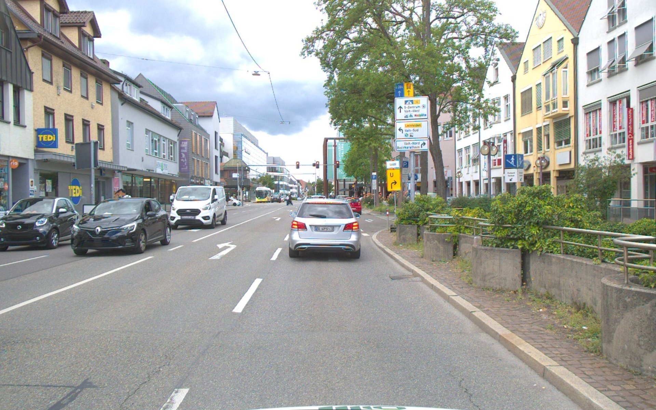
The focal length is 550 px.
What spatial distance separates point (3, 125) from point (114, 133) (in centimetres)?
1427

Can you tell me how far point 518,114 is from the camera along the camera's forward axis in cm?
4878

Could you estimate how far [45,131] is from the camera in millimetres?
26768

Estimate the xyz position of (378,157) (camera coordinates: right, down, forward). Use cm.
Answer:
(607, -571, 7447)

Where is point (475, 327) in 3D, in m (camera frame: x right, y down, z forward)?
(1.69, 1.42, 6.56)

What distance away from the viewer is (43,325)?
643 centimetres

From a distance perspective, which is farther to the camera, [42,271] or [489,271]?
[42,271]

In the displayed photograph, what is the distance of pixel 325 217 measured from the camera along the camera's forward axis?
1307cm

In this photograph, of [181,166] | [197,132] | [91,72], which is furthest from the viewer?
[197,132]

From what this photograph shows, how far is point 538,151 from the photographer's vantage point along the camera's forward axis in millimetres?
44906

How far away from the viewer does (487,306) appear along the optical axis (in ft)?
24.4

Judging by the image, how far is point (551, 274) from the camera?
25.1 ft

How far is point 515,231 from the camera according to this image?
854cm

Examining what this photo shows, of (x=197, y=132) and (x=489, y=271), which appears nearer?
(x=489, y=271)

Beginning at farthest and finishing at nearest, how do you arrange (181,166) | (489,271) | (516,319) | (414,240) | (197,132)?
1. (197,132)
2. (181,166)
3. (414,240)
4. (489,271)
5. (516,319)

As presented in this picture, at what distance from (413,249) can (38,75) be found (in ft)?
71.2

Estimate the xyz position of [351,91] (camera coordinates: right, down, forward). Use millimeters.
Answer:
(935, -5329, 28083)

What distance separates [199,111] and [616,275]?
238ft

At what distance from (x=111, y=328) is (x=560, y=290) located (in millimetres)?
5711

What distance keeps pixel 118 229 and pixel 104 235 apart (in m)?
0.39

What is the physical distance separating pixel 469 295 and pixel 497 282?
778mm

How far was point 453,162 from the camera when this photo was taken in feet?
243

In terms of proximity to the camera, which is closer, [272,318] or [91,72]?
[272,318]
